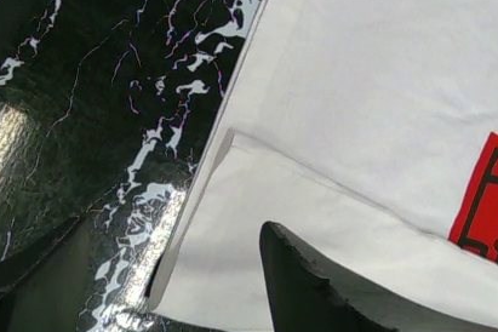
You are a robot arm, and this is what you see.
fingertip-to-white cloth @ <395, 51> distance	29 centimetres
